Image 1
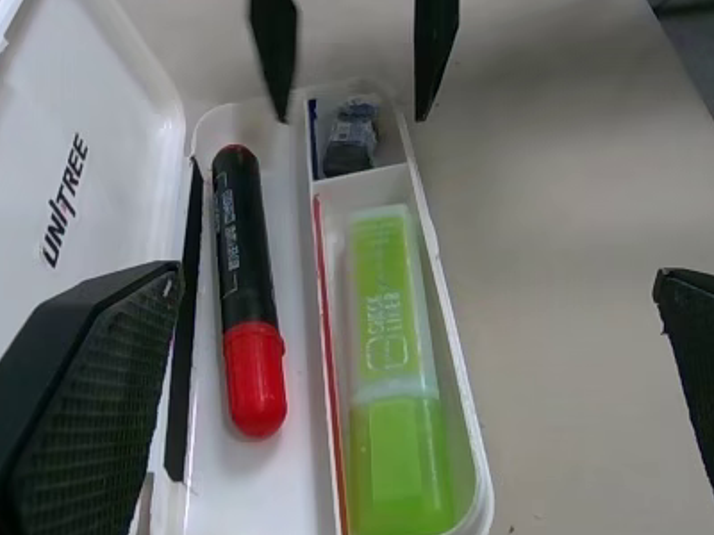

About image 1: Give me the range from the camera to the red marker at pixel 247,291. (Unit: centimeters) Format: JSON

{"answer_cm": 22.3}

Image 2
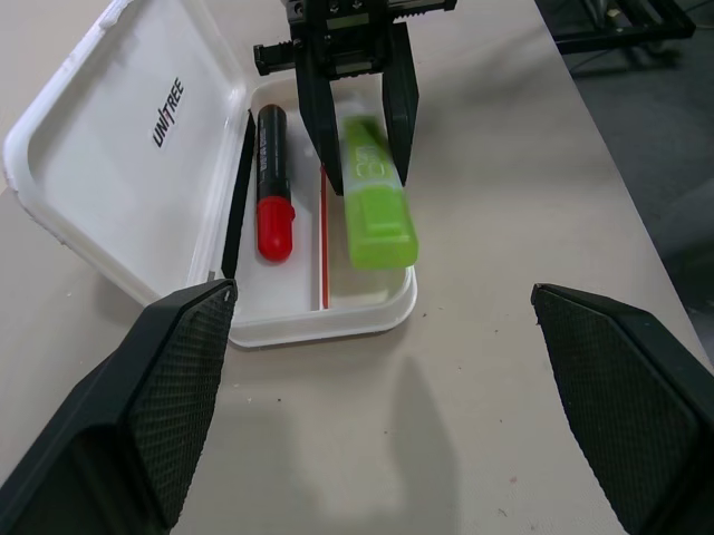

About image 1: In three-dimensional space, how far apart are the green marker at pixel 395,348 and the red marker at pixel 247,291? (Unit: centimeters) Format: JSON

{"answer_cm": 5.1}

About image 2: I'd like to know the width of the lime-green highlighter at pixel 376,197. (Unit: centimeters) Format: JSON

{"answer_cm": 2.4}

